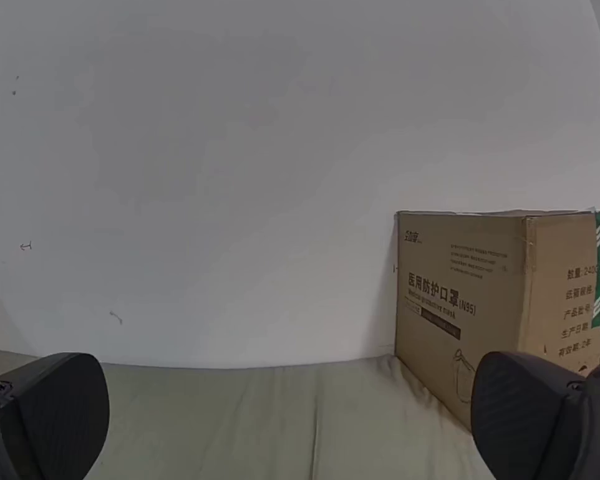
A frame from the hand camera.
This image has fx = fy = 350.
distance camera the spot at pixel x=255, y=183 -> 107.5 cm
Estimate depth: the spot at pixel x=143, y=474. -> 55.3 cm
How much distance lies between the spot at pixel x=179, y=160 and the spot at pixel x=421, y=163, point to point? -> 79.6 cm
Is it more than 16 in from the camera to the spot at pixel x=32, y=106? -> yes
